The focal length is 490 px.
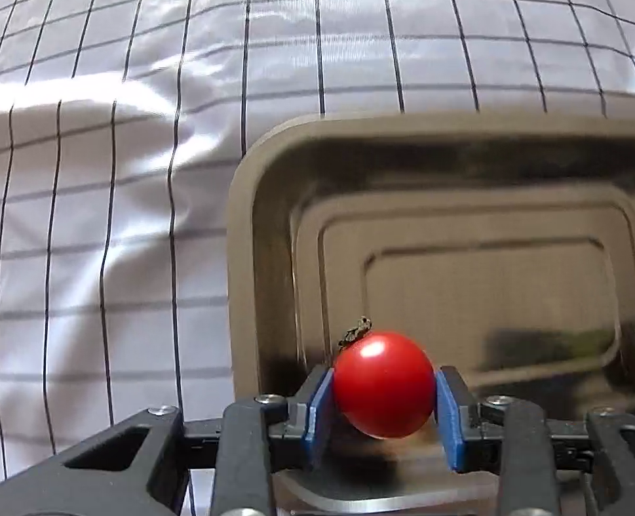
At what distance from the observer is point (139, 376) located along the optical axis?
237mm

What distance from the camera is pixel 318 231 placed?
246 millimetres

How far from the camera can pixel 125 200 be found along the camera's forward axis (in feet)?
0.843

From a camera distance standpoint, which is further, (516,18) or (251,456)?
(516,18)

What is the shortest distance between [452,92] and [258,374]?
175mm

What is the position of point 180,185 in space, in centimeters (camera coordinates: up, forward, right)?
(3.8, 25.0, -7.3)

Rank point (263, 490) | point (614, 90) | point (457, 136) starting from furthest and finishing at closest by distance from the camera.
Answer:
point (614, 90), point (457, 136), point (263, 490)

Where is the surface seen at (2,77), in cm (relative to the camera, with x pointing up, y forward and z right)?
(12.8, 28.4, -23.4)

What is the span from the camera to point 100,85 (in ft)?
0.887

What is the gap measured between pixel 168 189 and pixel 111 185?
4.0 cm

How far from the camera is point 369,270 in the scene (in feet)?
0.798

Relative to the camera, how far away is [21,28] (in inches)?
11.55

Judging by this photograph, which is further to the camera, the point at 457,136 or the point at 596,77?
the point at 596,77

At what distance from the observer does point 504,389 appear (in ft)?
0.744

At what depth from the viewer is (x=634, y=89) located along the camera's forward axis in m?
0.246

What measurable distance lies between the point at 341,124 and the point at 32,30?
0.857 ft

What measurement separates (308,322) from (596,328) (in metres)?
0.154

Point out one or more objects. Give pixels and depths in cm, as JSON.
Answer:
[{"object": "white checked tablecloth", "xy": [90, 132], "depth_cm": 26.3}, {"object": "red cherry tomato", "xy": [383, 384], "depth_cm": 13.7}, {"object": "empty metal tray", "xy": [470, 178], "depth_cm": 24.2}]
